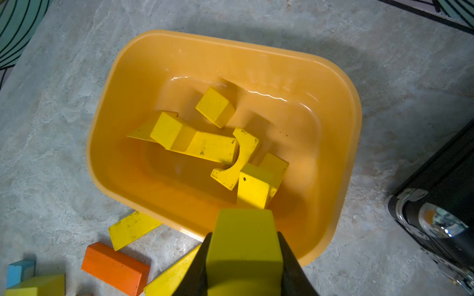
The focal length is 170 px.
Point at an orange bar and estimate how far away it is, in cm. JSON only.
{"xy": [116, 268], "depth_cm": 20.3}
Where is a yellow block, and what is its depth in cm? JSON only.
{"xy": [137, 224], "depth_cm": 20.7}
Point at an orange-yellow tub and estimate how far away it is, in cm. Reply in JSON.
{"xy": [293, 97], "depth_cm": 19.1}
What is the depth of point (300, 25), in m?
0.209
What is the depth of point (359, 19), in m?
0.198
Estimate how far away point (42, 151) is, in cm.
25.7
